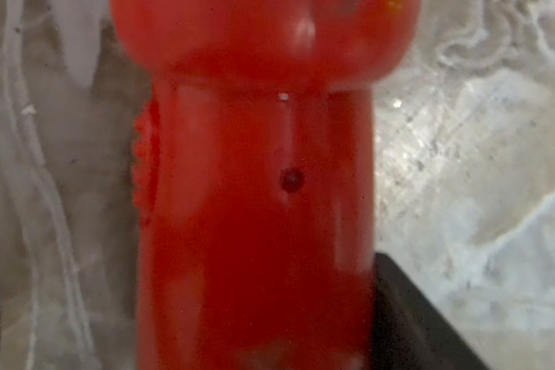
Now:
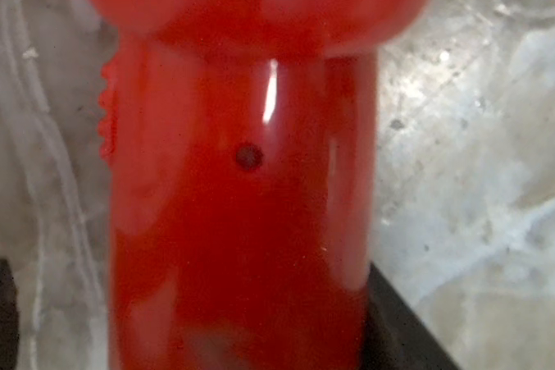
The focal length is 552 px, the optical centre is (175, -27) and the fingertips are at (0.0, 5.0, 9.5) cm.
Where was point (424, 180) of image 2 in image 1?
[388, 219]
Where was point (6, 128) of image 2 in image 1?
[4, 181]
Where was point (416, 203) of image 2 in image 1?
[383, 242]
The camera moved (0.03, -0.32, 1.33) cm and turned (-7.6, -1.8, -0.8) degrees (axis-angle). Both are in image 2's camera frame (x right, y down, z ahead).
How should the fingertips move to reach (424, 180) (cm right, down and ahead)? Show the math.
In image 1: (388, 219)
Lens distortion: small, but non-square pixels can throw off triangulation
Estimated depth ≈ 9.7 cm
Right of the camera ≈ 4.4 cm
Down from the camera ≈ 3.4 cm
Offset = (right, down, depth) - fingertips = (4.4, 3.4, 9.7) - (0.0, 5.0, 9.5) = (4.4, -1.6, 0.2) cm
If I closed now, would that point be between the fingertips? maybe
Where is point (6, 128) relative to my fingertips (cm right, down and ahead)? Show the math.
In image 1: (4, 181)
Lens distortion: small, but non-square pixels can throw off triangulation
Estimated depth ≈ 10.3 cm
Right of the camera ≈ -3.1 cm
Down from the camera ≈ 2.7 cm
Offset = (right, down, depth) - fingertips = (-3.1, 2.7, 10.3) - (0.0, 5.0, 9.5) = (-3.1, -2.3, 0.8) cm
If I closed now, would that point be between the fingertips? no
